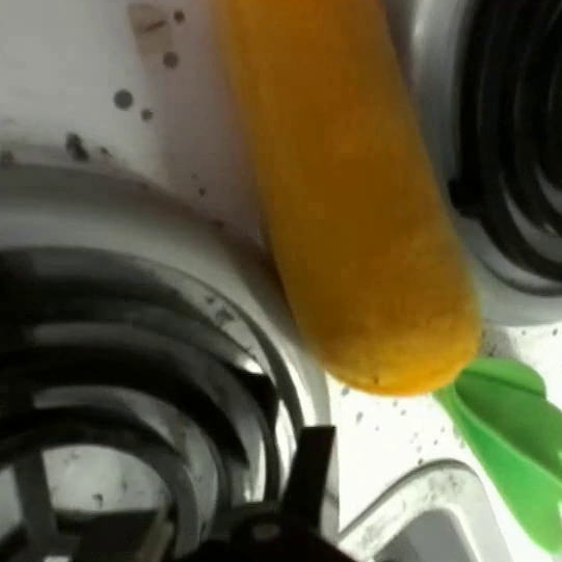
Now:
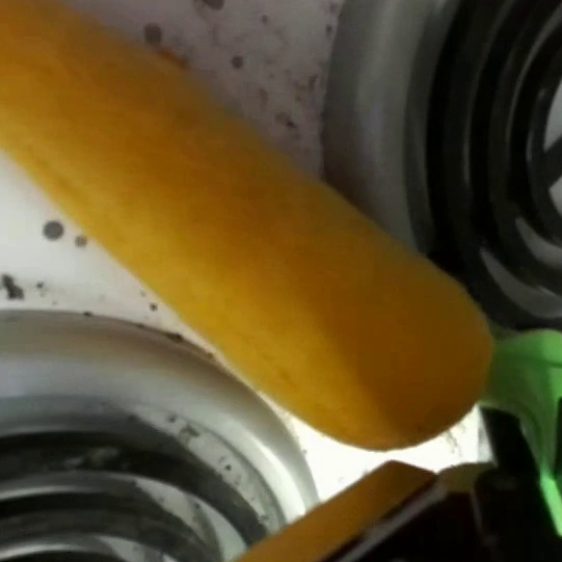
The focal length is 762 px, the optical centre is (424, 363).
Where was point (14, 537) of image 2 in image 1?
[64, 382]
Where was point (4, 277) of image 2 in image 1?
[73, 137]
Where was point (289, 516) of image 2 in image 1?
[304, 418]
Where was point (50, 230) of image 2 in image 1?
[121, 98]
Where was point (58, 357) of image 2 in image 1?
[118, 220]
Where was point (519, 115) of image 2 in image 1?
[545, 59]
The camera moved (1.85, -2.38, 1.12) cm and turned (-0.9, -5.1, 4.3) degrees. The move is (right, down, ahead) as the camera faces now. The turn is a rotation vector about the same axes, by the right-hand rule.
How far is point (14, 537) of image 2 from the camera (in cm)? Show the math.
Same point in image 1: (64, 382)
Lens distortion: small
Corrected for the turn = (64, 382) rotated by (0.9, 5.1, -4.3) degrees = (146, 393)
Parallax in y = 393 - 537 = -144 px
Pixels from centre = 393 - 363 = 30 px
Depth = (focal length * move down - pixels from centre * move ahead) / parallax = (762 * (-2.38) - 30 * 1.12) / (-144) = (-1813.56 - 33.6) / (-144) = -1847.16 / (-144) = 12.8 cm
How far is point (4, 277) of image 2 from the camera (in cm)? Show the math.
Same point in image 1: (73, 137)
Lens distortion: small
Corrected for the turn = (73, 137) rotated by (0.9, 5.1, -4.3) degrees = (135, 156)
Parallax in x = 135 - 4 = 131 px
Pixels from centre = 135 - 424 = -289 px
Depth = (focal length * move right - pixels from centre * move ahead) / parallax = (762 * 1.85 - (-289) * 1.12) / 131 = (1409.7 - (-323.68)) / 131 = 1733.38 / 131 = 13.2 cm
